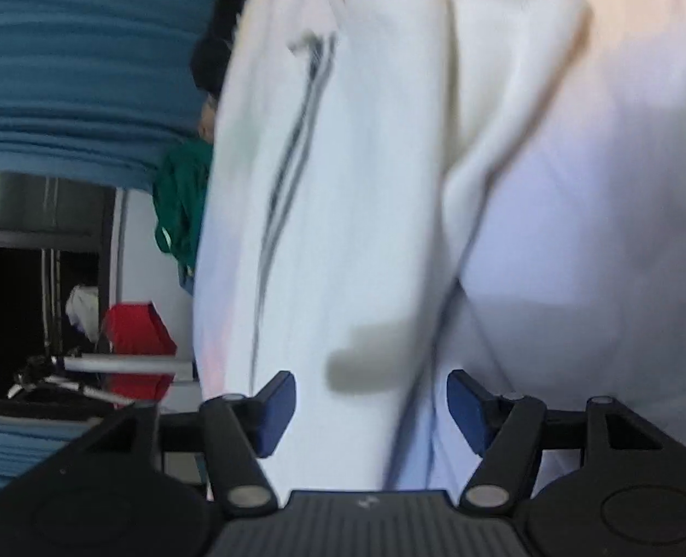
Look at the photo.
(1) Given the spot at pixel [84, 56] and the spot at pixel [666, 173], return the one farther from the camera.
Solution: the spot at pixel [84, 56]
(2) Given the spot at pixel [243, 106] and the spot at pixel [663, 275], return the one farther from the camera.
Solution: the spot at pixel [243, 106]
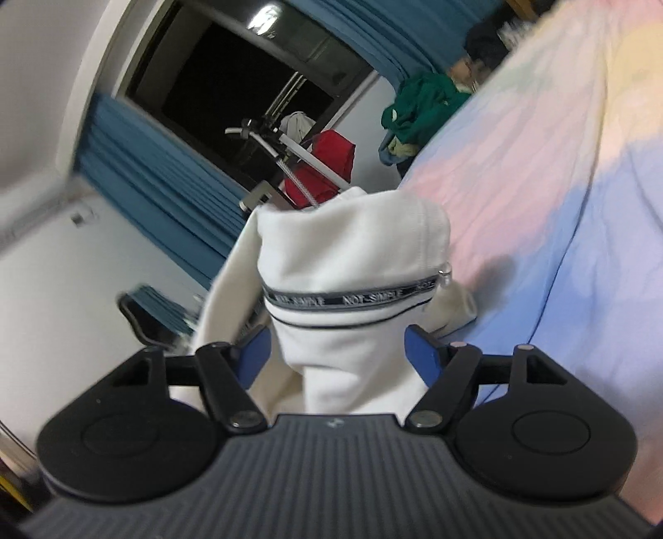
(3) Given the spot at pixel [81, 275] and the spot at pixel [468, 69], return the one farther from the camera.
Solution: the spot at pixel [81, 275]
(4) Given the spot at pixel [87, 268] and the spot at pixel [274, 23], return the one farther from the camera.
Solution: the spot at pixel [87, 268]
